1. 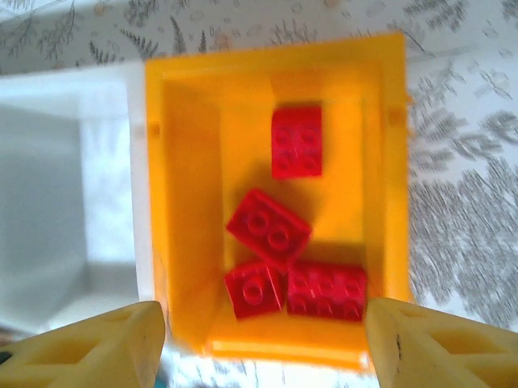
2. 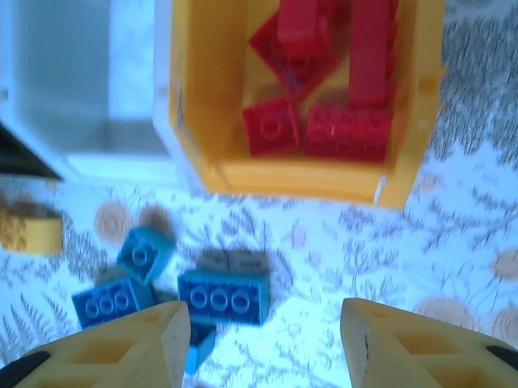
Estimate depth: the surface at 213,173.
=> 18.9 centimetres
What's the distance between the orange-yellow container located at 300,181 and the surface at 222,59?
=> 8.7 centimetres
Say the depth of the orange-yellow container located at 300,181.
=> 18.2 centimetres
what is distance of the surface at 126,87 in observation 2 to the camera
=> 25.5 centimetres
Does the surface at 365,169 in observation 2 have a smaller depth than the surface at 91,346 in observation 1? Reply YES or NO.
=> NO
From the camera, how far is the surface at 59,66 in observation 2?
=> 21.9 centimetres
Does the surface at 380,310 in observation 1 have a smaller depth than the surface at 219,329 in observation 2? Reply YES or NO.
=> YES
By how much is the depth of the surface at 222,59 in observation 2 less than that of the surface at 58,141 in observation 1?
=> 4.3 centimetres
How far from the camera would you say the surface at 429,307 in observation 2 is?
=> 20.2 centimetres
